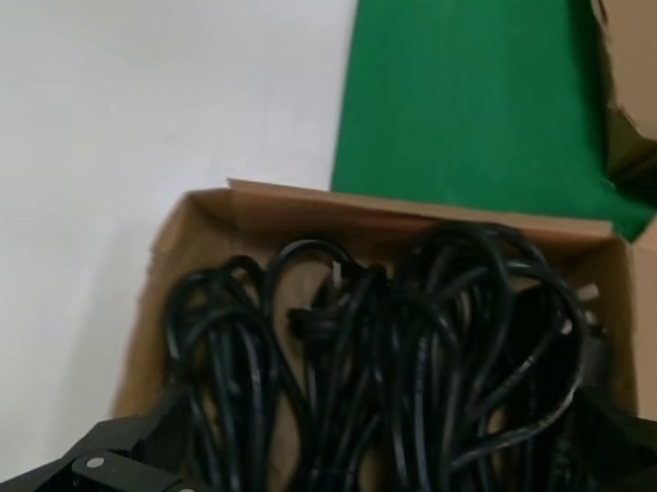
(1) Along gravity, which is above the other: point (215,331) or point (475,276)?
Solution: Point (475,276) is higher.
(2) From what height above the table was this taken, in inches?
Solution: The camera is at 11.2 inches.
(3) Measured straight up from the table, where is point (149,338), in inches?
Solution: Its height is 1.6 inches.
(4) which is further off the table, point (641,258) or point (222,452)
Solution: Point (641,258) is higher.
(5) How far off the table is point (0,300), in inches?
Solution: It's 0.0 inches up.
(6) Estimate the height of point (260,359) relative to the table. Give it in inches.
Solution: It's 1.2 inches up.
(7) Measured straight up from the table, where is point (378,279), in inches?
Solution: Its height is 1.6 inches.
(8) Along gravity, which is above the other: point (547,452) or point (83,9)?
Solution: Point (547,452) is higher.
